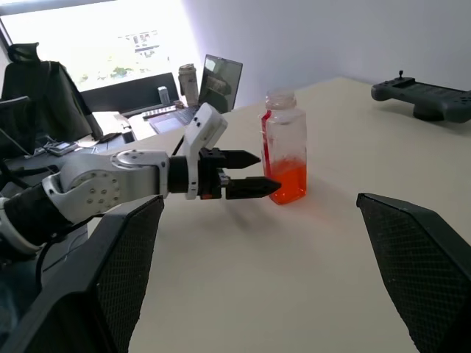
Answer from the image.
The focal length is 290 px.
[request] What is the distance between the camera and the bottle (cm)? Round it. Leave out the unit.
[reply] 38
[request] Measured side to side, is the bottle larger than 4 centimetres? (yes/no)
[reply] yes
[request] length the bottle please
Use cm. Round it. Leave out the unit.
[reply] 16
